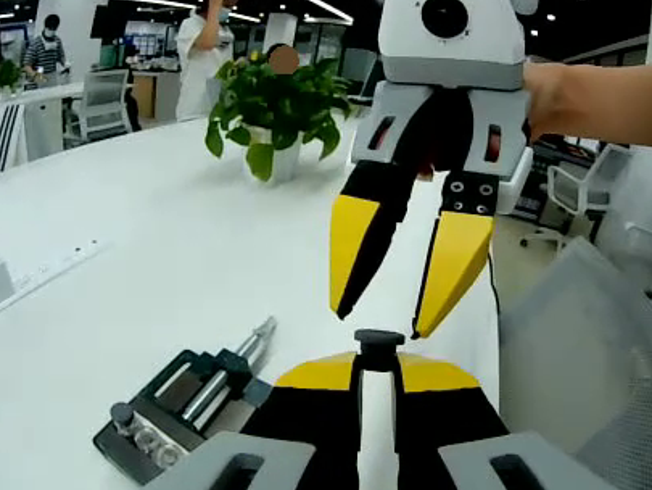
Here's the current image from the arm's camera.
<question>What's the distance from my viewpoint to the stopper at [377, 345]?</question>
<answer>0.12 meters</answer>
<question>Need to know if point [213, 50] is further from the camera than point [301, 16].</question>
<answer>no</answer>
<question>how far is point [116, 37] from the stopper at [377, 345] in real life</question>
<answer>4.26 meters</answer>
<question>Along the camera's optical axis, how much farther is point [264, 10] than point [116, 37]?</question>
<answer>2.21 meters</answer>
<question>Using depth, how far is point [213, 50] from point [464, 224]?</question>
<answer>1.54 meters</answer>
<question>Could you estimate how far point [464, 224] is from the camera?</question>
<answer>0.12 meters</answer>
